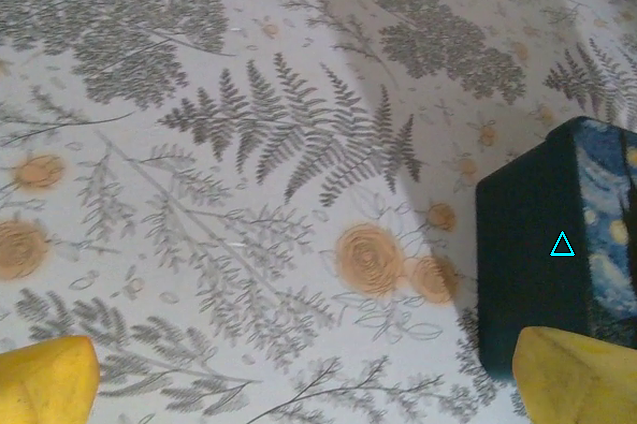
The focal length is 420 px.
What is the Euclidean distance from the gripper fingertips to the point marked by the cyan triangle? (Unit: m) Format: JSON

{"result_m": 0.157}

